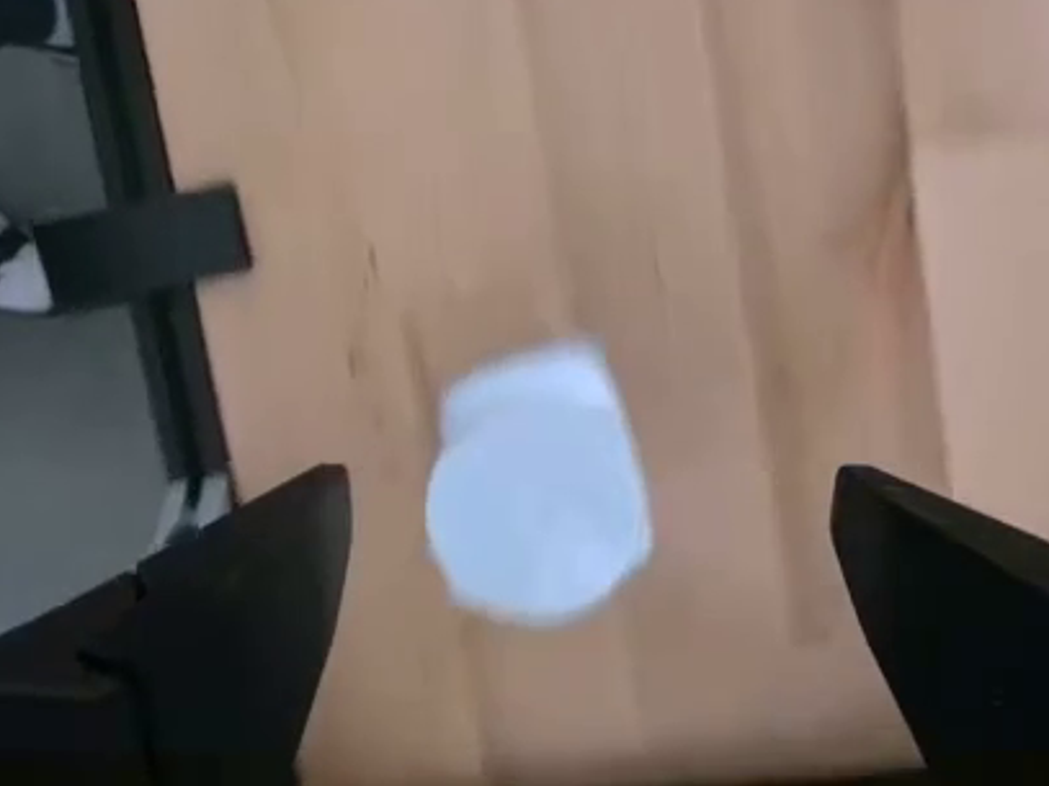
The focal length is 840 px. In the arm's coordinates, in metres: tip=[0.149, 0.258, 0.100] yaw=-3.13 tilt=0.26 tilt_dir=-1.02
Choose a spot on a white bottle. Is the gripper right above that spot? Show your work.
White bottle: pixel (537, 498)
Spot straight below the gripper: (611, 429)
Gap right in the picture ≈ -0.012 m
Gap up in the picture ≈ -0.012 m
Picture right, in the arm's axes = (cos(yaw), sin(yaw)) = (cos(-3.13), sin(-3.13)) = (-1.000, -0.012)
Picture up, in the arm's axes = (-sin(yaw), cos(yaw)) = (0.012, -1.000)
Move = gap right × picture right + gap up × picture up = -0.012 × (-1.000, -0.012) + (-0.012) × (0.012, -1.000) = (0.012, 0.012) m
Goal = tip + move = (0.149, 0.258) + (0.012, 0.012) = (0.161, 0.270) m
Distance to move = √(0.012² + 0.012²) = 0.017 m
Lined up (within 0.02 m)? 0.017 < 0.02, so yes
